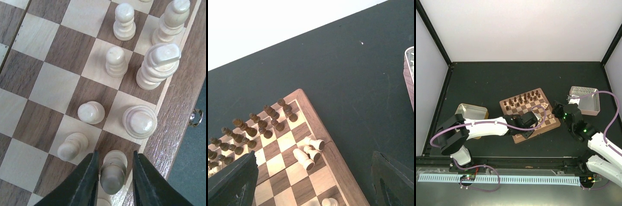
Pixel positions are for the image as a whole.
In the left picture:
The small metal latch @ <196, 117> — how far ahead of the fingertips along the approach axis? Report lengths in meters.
0.044
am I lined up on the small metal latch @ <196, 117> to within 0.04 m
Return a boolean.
false
